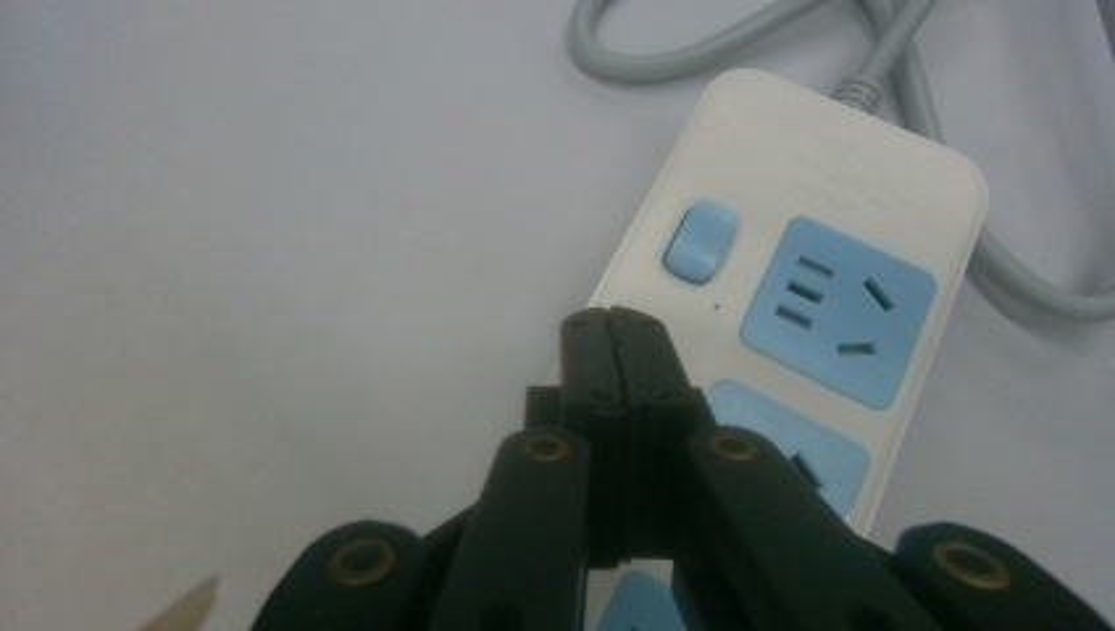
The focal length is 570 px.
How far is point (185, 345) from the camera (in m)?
0.155
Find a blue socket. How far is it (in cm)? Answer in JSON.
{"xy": [837, 311], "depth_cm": 12.3}
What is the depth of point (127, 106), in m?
0.176
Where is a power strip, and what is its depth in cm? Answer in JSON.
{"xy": [813, 198], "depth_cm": 13.0}
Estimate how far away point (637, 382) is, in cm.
7.9
